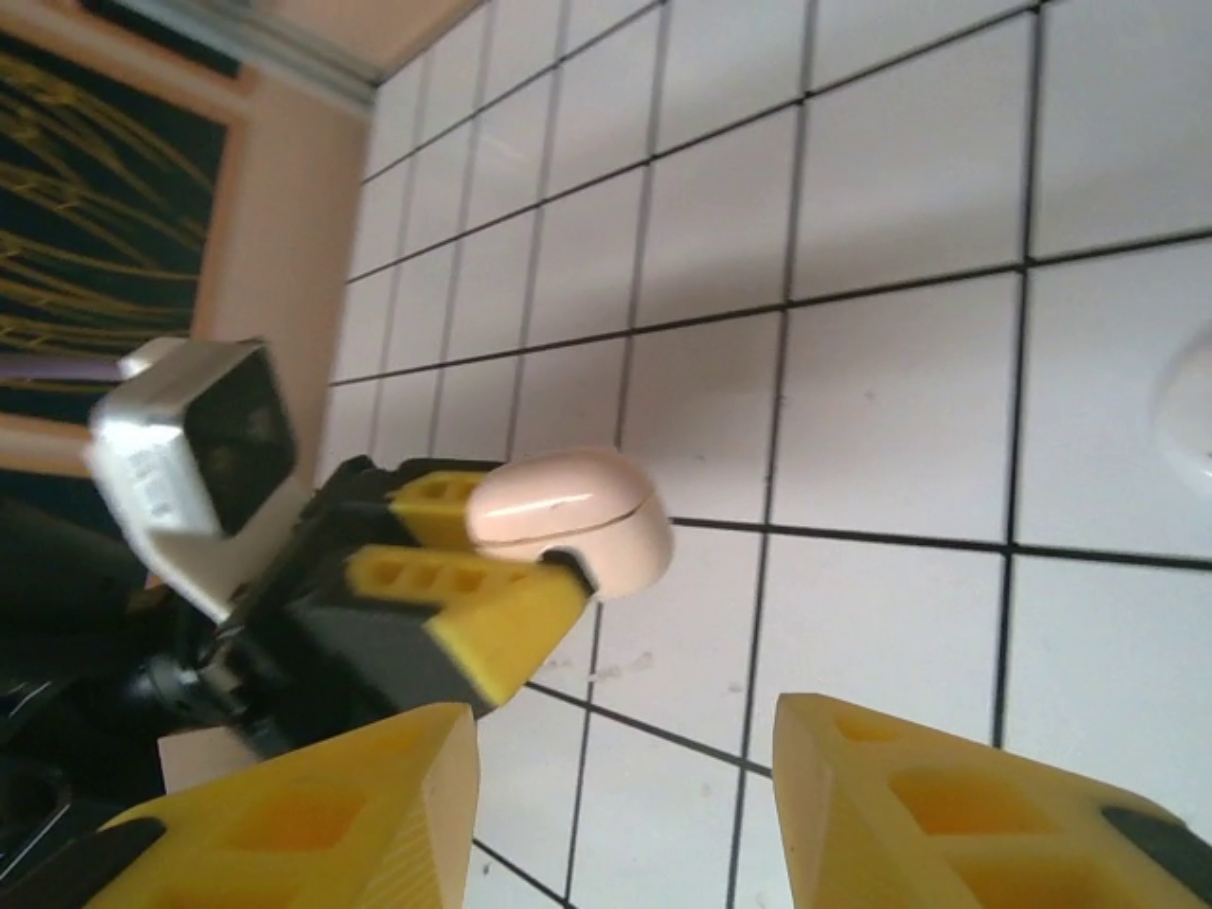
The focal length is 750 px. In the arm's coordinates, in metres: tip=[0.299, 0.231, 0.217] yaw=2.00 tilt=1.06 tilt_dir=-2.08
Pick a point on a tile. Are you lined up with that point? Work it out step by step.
Tile: pixel (915, 146)
Spot straight below the gripper: (1108, 708)
Offset right in the image ≈ -0.023 m
Offset up in the image ≈ 0.216 m
Image right, in the arm's axes = (cos(yaw), sin(yaw)) = (cos(2.00), sin(2.00)) = (-0.416, 0.909)
Image up, in the arm's axes = (-sin(yaw), cos(yaw)) = (-0.909, -0.416)
Move = offset right × image right + offset up × image up = -0.023 × (-0.416, 0.909) + 0.216 × (-0.909, -0.416) = (-0.187, -0.111) m
Target = tip + move = (0.299, 0.231) + (-0.187, -0.111) = (0.112, 0.120) m
Distance to move = √((-0.187)² + (-0.111)²) = 0.217 m
Lined up (within 0.02 m)? 0.217 ≥ 0.02, so no
